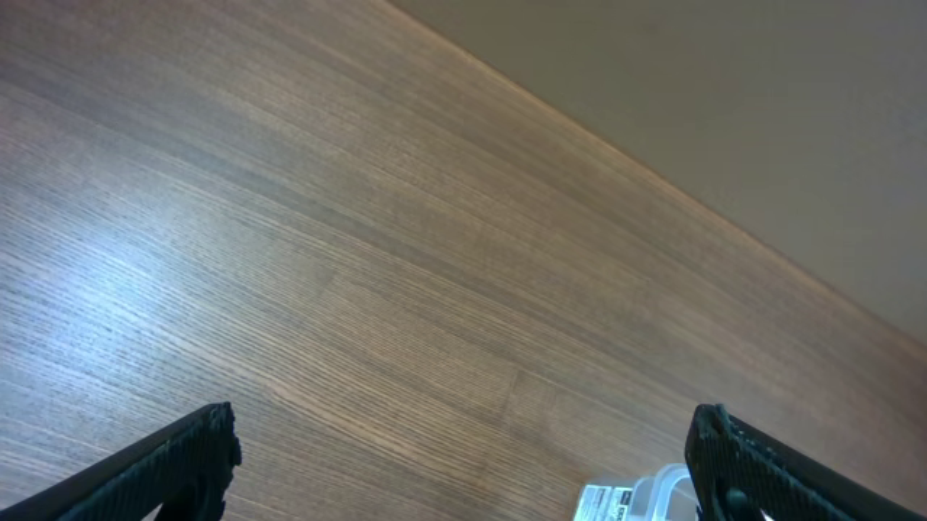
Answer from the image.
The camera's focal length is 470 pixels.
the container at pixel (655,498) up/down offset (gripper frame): down 0.177 meters
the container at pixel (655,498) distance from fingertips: 0.241 meters
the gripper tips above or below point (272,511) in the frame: above
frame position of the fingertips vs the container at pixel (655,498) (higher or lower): higher
